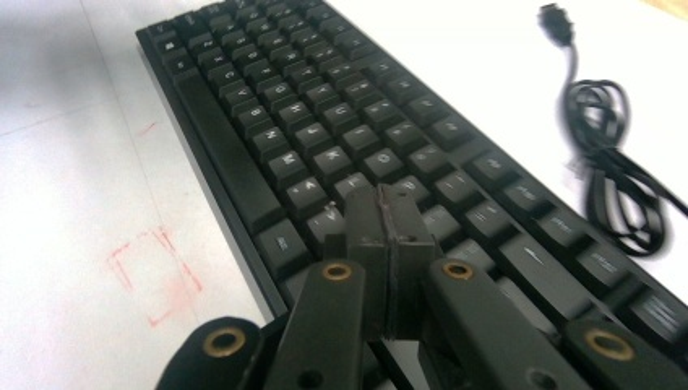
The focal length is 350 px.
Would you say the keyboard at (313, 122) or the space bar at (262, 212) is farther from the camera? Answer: The keyboard.
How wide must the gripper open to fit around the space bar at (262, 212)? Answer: 1.6 cm.
